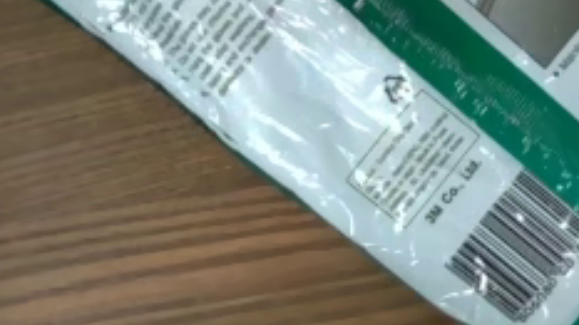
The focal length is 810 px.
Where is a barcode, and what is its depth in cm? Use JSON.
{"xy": [528, 241], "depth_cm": 23.1}
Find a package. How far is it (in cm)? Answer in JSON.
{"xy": [500, 73], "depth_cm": 22.5}
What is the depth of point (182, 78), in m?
0.224
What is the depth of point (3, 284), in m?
0.243
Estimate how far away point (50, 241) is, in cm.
24.5
